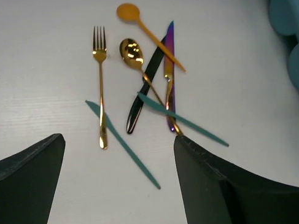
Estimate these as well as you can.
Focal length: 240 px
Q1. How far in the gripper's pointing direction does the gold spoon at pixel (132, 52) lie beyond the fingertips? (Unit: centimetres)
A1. Still 26.3 centimetres.

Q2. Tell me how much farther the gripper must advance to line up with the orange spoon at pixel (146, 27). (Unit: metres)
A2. Around 0.329 metres to go.

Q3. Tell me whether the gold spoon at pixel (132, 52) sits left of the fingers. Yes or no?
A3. No

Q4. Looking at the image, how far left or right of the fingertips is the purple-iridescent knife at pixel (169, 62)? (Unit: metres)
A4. Just about 0.080 metres to the right.

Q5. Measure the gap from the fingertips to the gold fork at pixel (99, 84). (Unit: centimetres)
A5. The fingertips are 27.5 centimetres from the gold fork at pixel (99, 84).

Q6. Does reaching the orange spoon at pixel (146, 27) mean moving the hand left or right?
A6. right

